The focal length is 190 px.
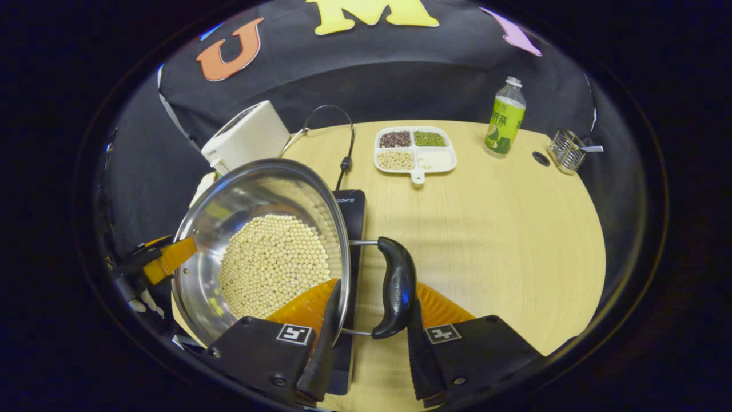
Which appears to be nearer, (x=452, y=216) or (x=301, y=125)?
(x=452, y=216)

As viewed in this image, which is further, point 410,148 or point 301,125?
point 301,125

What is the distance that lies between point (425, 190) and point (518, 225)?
180mm

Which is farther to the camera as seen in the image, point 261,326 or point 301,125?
point 301,125

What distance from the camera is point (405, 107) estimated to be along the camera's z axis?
1.574ft

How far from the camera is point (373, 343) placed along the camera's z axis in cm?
17.6

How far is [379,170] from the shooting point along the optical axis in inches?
13.31

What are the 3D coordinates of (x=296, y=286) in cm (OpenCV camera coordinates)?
(-7.9, 9.5, 17.7)

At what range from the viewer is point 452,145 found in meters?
0.35

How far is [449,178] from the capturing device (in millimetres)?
304

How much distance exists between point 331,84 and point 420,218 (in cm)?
49.8

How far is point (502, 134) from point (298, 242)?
40.8cm

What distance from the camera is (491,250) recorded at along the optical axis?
21.9cm

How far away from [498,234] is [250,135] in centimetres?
50.9

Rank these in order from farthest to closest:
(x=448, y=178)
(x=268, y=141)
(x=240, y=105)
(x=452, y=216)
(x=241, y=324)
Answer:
1. (x=240, y=105)
2. (x=268, y=141)
3. (x=448, y=178)
4. (x=452, y=216)
5. (x=241, y=324)

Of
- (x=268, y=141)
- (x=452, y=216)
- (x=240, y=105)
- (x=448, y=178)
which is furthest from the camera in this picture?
(x=240, y=105)

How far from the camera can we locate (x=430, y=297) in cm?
10.7

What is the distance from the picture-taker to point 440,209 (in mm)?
274

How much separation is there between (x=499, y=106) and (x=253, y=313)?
526mm

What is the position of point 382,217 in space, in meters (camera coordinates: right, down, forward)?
(0.023, 0.012, 0.284)

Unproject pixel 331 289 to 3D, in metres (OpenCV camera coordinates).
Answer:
(-0.027, 0.066, 0.122)

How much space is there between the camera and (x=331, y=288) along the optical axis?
12.5cm

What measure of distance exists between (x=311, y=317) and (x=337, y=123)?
1.984ft
